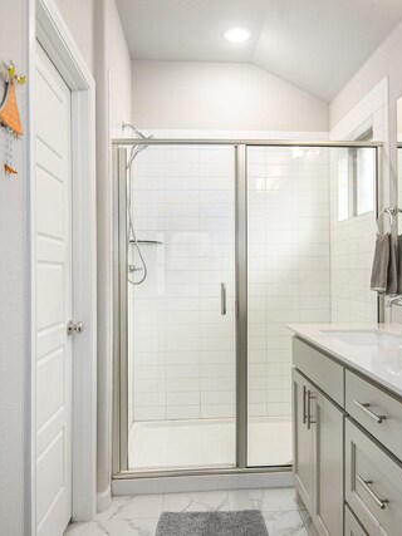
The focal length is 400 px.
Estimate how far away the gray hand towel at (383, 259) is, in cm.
203.3
